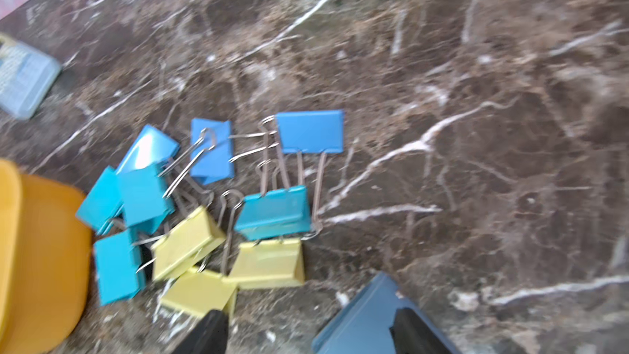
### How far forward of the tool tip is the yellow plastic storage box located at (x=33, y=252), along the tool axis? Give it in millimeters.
About 87 millimeters

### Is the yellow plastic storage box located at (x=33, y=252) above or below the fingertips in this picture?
Above

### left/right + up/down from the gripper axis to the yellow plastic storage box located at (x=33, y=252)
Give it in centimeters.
21.6 centimeters left, then 4.4 centimeters down

